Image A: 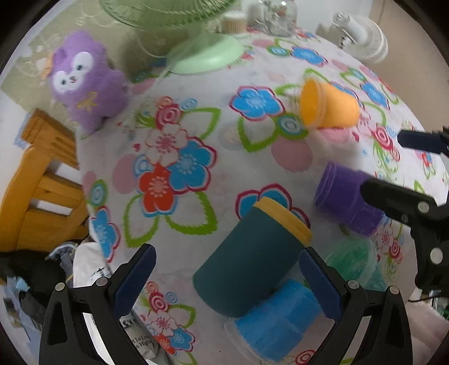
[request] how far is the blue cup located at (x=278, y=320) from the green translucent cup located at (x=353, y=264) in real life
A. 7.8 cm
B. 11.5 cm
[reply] B
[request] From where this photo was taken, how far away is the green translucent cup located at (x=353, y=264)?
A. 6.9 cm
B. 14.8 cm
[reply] B
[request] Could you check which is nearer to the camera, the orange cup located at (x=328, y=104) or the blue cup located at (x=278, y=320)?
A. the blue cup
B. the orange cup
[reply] A
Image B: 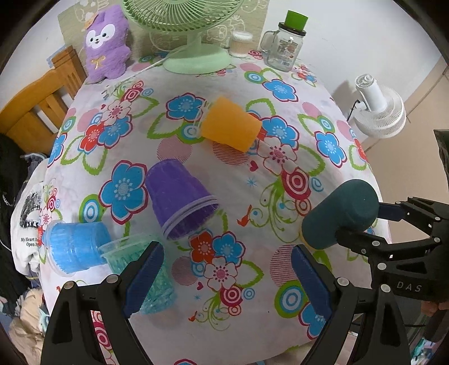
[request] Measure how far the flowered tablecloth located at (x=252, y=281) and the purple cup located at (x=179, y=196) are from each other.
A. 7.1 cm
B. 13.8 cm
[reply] B
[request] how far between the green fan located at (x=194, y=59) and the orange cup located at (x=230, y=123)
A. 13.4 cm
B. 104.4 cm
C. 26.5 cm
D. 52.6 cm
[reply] C
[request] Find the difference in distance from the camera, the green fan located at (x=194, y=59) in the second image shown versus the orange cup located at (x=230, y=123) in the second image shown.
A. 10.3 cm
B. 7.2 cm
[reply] A
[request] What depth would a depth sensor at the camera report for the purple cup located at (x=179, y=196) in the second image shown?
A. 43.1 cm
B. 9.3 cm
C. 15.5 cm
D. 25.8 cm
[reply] C
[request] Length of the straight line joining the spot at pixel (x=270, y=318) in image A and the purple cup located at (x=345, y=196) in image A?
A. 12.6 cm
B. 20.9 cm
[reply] A
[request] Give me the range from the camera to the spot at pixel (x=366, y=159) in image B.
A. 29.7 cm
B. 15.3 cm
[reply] A
